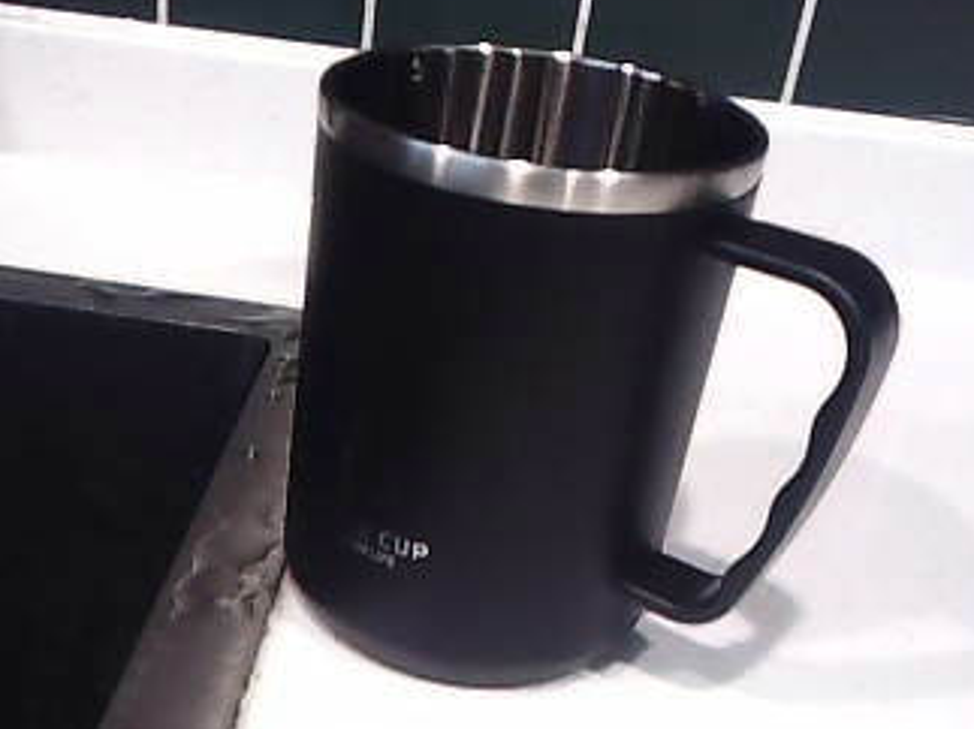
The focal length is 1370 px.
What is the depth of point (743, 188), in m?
0.24
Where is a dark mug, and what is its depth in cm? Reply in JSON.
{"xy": [532, 236], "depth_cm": 23.0}
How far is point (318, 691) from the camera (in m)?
0.28
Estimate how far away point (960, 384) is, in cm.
44.2
